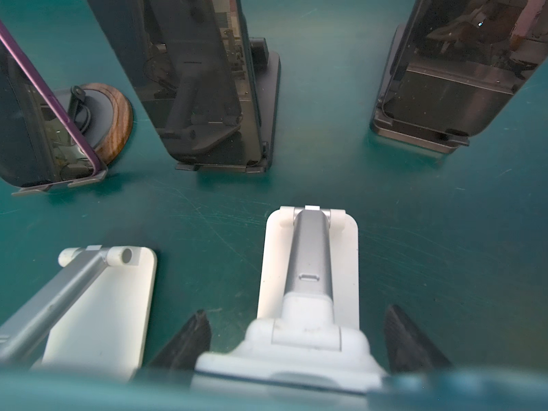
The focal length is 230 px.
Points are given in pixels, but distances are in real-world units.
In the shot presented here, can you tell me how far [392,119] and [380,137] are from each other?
0.018 metres

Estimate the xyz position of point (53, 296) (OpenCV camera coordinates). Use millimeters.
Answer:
(-116, 44, 130)

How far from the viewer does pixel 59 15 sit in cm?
28.7

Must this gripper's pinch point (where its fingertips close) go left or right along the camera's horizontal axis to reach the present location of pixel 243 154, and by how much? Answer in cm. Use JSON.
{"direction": "left", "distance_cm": 2.9}

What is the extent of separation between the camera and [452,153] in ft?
0.578

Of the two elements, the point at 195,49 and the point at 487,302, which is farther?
the point at 487,302

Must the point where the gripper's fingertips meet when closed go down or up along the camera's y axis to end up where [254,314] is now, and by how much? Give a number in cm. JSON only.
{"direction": "down", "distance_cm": 2.2}

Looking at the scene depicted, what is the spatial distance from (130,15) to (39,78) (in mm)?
93

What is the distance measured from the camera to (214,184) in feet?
0.642

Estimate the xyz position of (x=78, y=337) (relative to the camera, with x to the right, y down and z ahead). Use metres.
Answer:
(-0.130, 0.082, 0.165)

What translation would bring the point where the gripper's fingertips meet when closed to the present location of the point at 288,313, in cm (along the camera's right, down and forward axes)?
(-0.1, -0.8, -0.4)

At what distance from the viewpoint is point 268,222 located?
169 mm

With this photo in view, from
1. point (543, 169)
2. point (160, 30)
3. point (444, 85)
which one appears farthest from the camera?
point (543, 169)

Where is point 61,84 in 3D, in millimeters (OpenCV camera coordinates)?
(-222, -119, 252)

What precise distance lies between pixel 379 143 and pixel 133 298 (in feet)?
0.710

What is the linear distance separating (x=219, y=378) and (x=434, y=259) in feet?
0.510

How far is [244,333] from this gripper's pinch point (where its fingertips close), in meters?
0.076

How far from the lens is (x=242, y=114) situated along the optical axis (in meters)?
0.147

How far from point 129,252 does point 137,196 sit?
55 mm

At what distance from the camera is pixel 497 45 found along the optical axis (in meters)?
0.118

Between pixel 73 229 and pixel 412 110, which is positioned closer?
pixel 412 110

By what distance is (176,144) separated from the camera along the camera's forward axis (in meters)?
0.169

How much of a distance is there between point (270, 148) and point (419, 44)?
0.385 ft

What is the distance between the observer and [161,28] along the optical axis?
114 millimetres

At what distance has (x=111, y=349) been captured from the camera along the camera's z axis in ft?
0.526

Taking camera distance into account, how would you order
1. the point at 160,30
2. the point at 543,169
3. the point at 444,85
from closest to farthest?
1. the point at 160,30
2. the point at 444,85
3. the point at 543,169
